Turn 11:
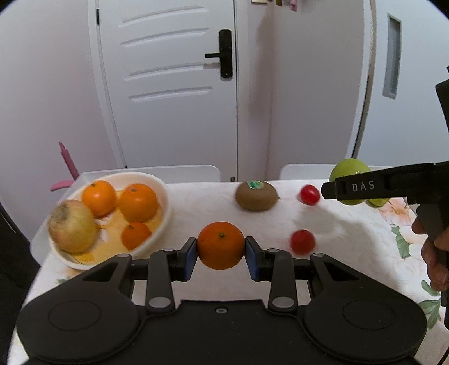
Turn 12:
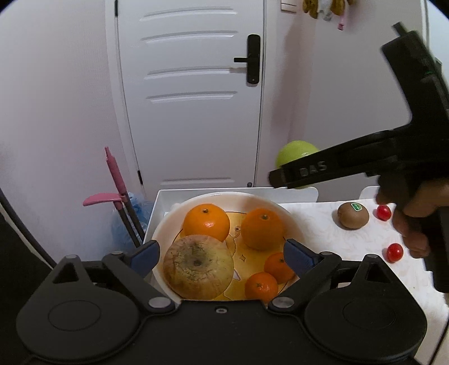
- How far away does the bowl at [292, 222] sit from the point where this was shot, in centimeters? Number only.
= 27.1
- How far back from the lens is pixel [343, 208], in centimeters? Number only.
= 29.8
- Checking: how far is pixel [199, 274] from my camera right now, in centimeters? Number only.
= 18.1
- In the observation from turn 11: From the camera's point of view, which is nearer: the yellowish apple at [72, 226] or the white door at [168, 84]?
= yellowish apple
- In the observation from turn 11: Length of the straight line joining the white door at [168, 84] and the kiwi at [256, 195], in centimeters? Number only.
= 97.7
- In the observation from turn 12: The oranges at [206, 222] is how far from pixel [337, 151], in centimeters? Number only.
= 17.3
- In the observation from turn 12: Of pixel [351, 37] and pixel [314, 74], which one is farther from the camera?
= pixel [314, 74]
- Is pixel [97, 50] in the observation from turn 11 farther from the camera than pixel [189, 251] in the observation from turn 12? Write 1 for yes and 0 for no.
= 1
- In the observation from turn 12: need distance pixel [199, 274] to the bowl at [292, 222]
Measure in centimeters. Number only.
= 15.0
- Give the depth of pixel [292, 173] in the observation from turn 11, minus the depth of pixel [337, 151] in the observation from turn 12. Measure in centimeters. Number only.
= 23.0
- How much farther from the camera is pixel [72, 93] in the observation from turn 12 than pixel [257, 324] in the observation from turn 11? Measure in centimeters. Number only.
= 53.2
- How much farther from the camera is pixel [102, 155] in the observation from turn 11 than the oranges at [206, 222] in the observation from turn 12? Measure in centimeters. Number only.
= 84.7
